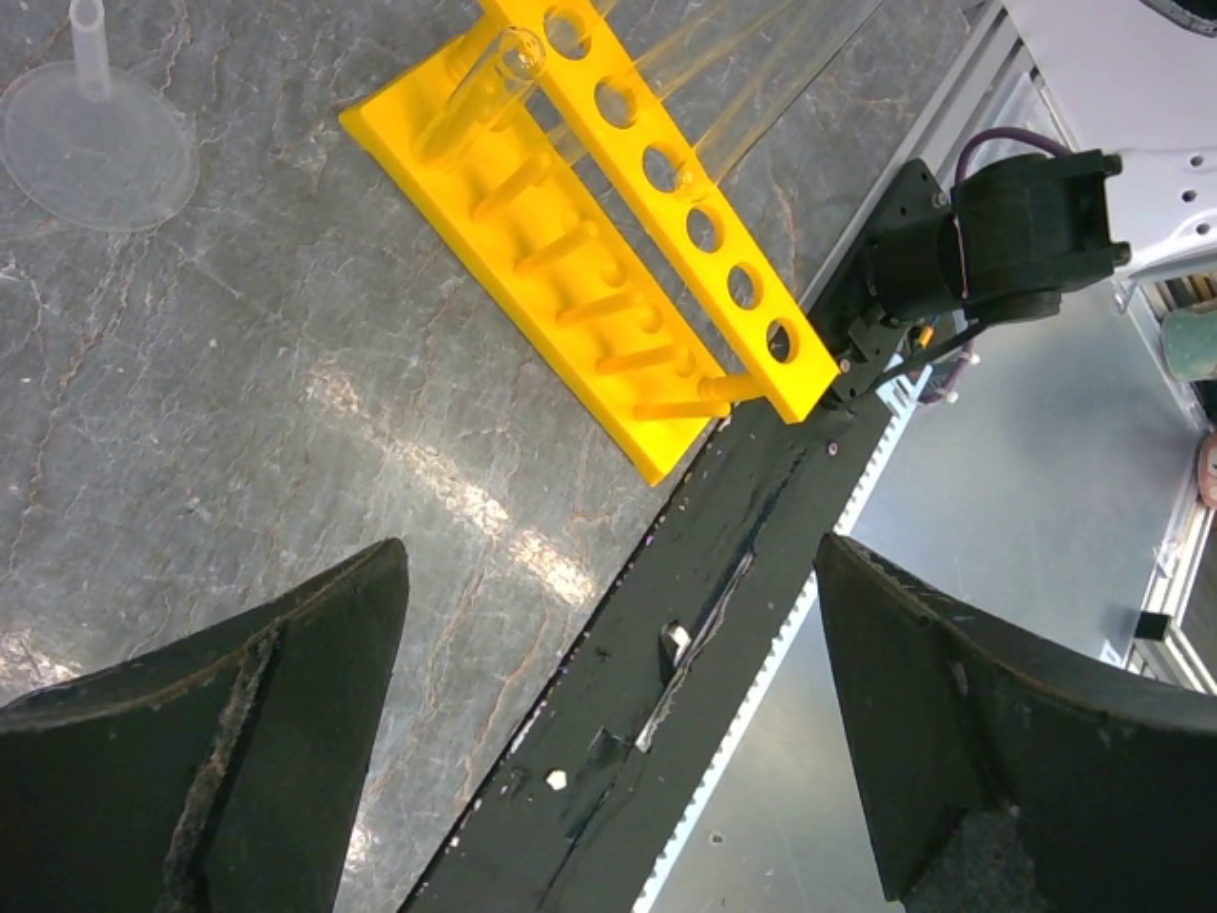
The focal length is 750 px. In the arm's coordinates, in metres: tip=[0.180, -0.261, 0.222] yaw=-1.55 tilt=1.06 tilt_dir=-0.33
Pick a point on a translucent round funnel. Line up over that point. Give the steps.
Translucent round funnel: at (96, 147)
Where the gripper would land: (368, 534)
Offset right in the image ≈ -0.107 m
Offset up in the image ≈ 0.149 m
Image right, in the arm's axes = (cos(yaw), sin(yaw)) = (cos(-1.55), sin(-1.55)) = (0.021, -1.000)
Image up, in the arm's axes = (-sin(yaw), cos(yaw)) = (1.000, 0.021)
Move = offset right × image right + offset up × image up = -0.107 × (0.021, -1.000) + 0.149 × (1.000, 0.021) = (0.147, 0.110) m
Target = tip + move = (0.180, -0.261) + (0.147, 0.110) = (0.327, -0.151) m
Length of the move = √(0.147² + 0.110²) = 0.184 m
Lined up before moving (within 0.02 m)? 0.184 ≥ 0.02, so no
